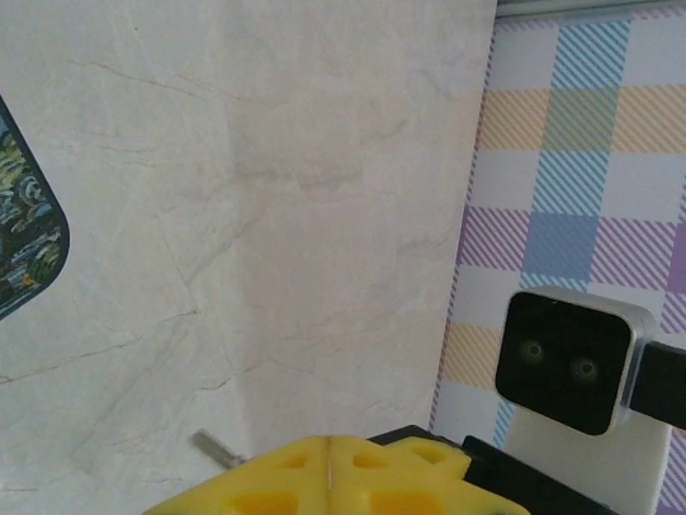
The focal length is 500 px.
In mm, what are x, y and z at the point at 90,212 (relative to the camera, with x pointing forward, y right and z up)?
(204, -105, 19)

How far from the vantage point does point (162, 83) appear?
22.7 centimetres

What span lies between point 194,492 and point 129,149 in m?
0.18

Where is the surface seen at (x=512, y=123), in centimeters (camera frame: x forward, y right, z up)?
(74.4, 24.9, 19.6)

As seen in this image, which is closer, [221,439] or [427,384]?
[221,439]

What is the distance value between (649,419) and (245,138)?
0.752 feet

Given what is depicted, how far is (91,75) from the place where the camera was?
0.20 meters

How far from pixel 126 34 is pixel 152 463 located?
0.20 metres

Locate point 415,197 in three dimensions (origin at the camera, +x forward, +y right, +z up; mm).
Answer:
(524, 75, 62)

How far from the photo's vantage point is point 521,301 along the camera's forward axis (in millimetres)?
172

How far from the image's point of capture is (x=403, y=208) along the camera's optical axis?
0.50 m

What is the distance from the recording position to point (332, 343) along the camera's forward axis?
40.6 centimetres

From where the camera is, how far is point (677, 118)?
647 millimetres

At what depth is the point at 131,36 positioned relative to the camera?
0.689ft

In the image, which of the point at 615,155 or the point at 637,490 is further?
the point at 615,155

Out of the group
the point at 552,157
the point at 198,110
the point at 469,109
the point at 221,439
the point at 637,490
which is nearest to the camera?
the point at 637,490

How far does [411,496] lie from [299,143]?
0.28 meters

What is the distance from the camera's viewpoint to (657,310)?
636 millimetres

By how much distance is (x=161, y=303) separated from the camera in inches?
9.56

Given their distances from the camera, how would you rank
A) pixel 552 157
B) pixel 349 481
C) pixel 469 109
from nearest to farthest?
pixel 349 481
pixel 469 109
pixel 552 157

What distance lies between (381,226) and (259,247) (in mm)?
176

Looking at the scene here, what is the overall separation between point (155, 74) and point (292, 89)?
0.11 m

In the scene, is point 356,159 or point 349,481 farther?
point 356,159
